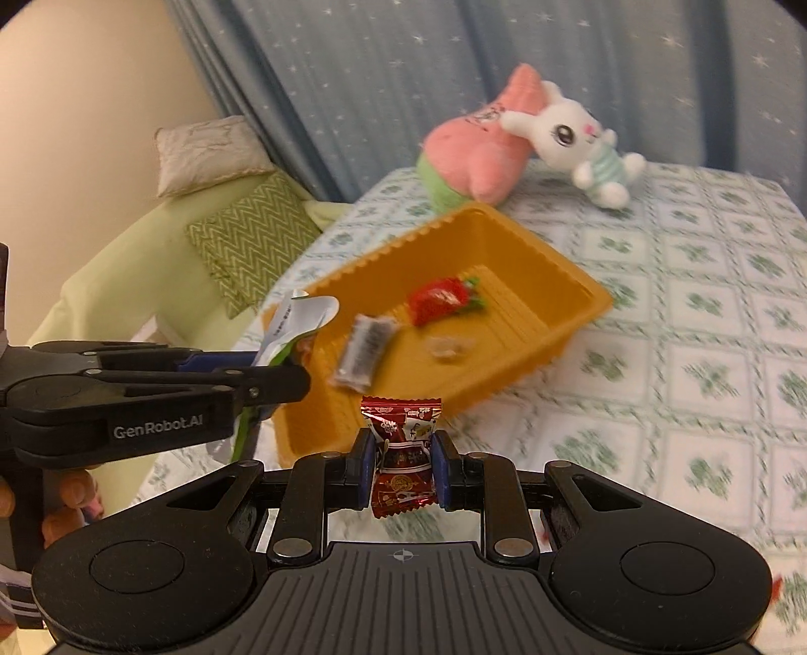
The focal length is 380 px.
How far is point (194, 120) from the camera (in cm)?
120.7
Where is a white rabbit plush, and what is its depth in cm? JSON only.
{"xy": [579, 141], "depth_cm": 37.7}
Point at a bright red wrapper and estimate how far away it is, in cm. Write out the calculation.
Pixel: (439, 298)
Edges: (408, 310), (475, 289)
Apparent span = √((475 - 408)² + (310 - 289)²) = 70 px
Real span ≈ 7.1 cm
Depth = focal length · real span / apparent span = 380 · 7.1 / 70 = 38.5 cm
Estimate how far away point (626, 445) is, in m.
0.235
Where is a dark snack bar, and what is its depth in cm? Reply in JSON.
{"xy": [365, 347], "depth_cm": 36.3}
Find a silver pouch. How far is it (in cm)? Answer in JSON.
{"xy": [298, 322], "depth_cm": 19.9}
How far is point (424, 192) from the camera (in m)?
0.622
